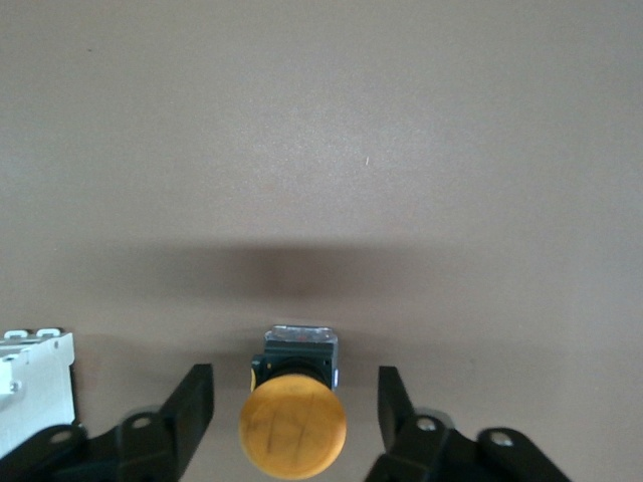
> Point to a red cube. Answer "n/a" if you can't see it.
n/a
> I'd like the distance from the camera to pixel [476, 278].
21 centimeters
